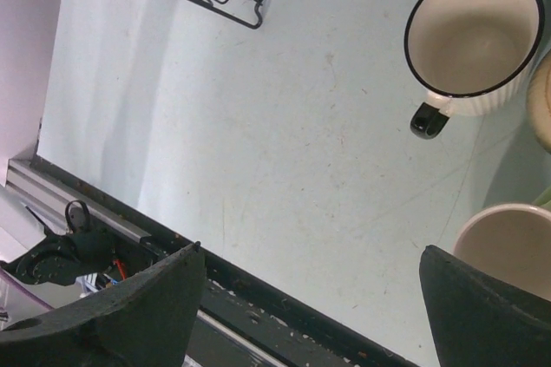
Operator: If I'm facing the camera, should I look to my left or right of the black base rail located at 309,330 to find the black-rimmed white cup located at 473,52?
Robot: Left
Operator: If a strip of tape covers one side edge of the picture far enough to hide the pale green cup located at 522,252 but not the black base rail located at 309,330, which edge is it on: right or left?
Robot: Right
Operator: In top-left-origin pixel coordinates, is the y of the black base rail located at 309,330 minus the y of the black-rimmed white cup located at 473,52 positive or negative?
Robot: Positive
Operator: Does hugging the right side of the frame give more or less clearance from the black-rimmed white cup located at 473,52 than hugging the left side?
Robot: Less
